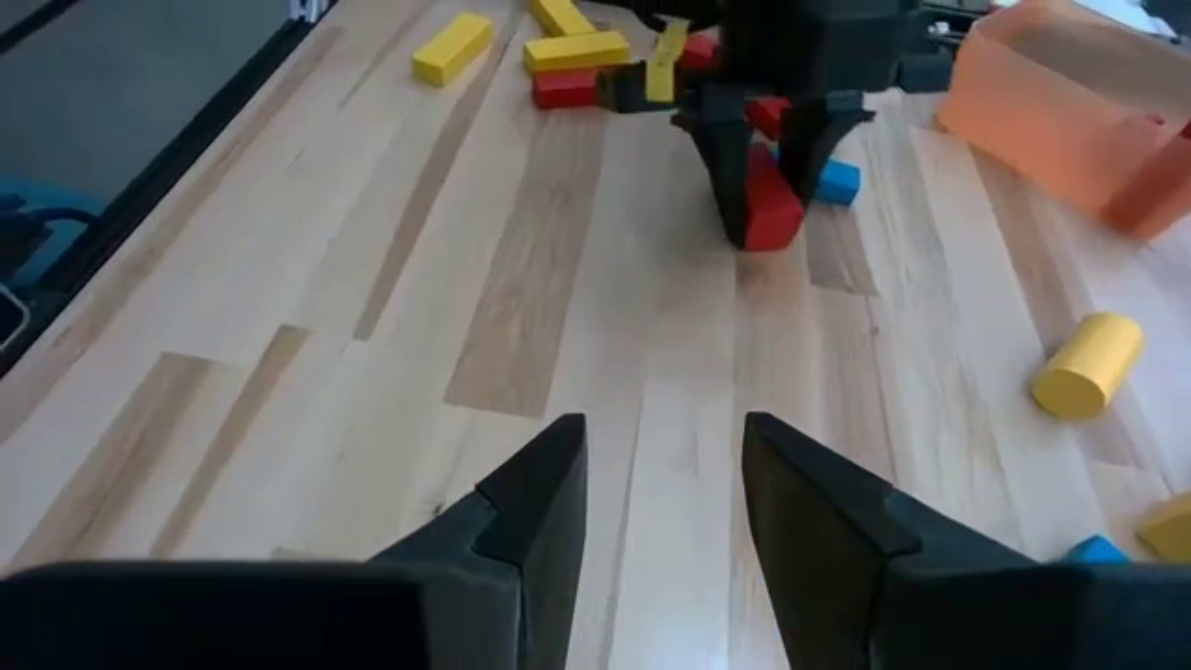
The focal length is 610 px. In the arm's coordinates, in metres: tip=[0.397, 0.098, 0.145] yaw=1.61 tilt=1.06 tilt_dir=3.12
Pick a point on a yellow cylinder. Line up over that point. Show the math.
Yellow cylinder: pixel (1076, 382)
Where the gripper would land: (593, 643)
Offset right in the image ≈ 0.232 m
Offset up in the image ≈ 0.115 m
Image right, in the arm's axes = (cos(yaw), sin(yaw)) = (cos(1.61), sin(1.61)) = (-0.039, 0.999)
Image up, in the arm's axes = (-sin(yaw), cos(yaw)) = (-0.999, -0.039)
Move = offset right × image right + offset up × image up = 0.232 × (-0.039, 0.999) + 0.115 × (-0.999, -0.039) = (-0.124, 0.227) m
Target = tip + move = (0.397, 0.098) + (-0.124, 0.227) = (0.273, 0.325) m
Length of the move = √((-0.124)² + 0.227²) = 0.259 m
Already lined up (within 0.02 m)? 0.259 ≥ 0.02, so no
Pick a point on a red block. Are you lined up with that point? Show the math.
Red block: pixel (775, 207)
Where the gripper would land: (593, 643)
Offset right in the image ≈ 0.094 m
Offset up in the image ≈ 0.214 m
Image right, in the arm's axes = (cos(yaw), sin(yaw)) = (cos(1.61), sin(1.61)) = (-0.039, 0.999)
Image up, in the arm's axes = (-sin(yaw), cos(yaw)) = (-0.999, -0.039)
Move = offset right × image right + offset up × image up = 0.094 × (-0.039, 0.999) + 0.214 × (-0.999, -0.039) = (-0.217, 0.086) m
Target = tip + move = (0.397, 0.098) + (-0.217, 0.086) = (0.180, 0.184) m
Length of the move = √((-0.217)² + 0.086²) = 0.233 m
Lined up (within 0.02 m)? 0.233 ≥ 0.02, so no
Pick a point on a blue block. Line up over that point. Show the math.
Blue block: pixel (1098, 548)
Where the gripper would land: (593, 643)
Offset right in the image ≈ 0.211 m
Offset up in the image ≈ 0.037 m
Image right, in the arm's axes = (cos(yaw), sin(yaw)) = (cos(1.61), sin(1.61)) = (-0.039, 0.999)
Image up, in the arm's axes = (-sin(yaw), cos(yaw)) = (-0.999, -0.039)
Move = offset right × image right + offset up × image up = 0.211 × (-0.039, 0.999) + 0.037 × (-0.999, -0.039) = (-0.045, 0.209) m
Target = tip + move = (0.397, 0.098) + (-0.045, 0.209) = (0.352, 0.307) m
Length of the move = √((-0.045)² + 0.209²) = 0.214 m
Already lined up (within 0.02 m)? 0.214 ≥ 0.02, so no
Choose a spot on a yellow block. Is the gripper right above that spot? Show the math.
Yellow block: pixel (592, 49)
Where the gripper would land: (593, 643)
Offset right in the image ≈ -0.010 m
Offset up in the image ≈ 0.391 m
Image right, in the arm's axes = (cos(yaw), sin(yaw)) = (cos(1.61), sin(1.61)) = (-0.039, 0.999)
Image up, in the arm's axes = (-sin(yaw), cos(yaw)) = (-0.999, -0.039)
Move = offset right × image right + offset up × image up = -0.010 × (-0.039, 0.999) + 0.391 × (-0.999, -0.039) = (-0.390, -0.025) m
Target = tip + move = (0.397, 0.098) + (-0.390, -0.025) = (0.007, 0.073) m
Length of the move = √((-0.390)² + (-0.025)²) = 0.391 m
Lined up (within 0.02 m)? 0.391 ≥ 0.02, so no
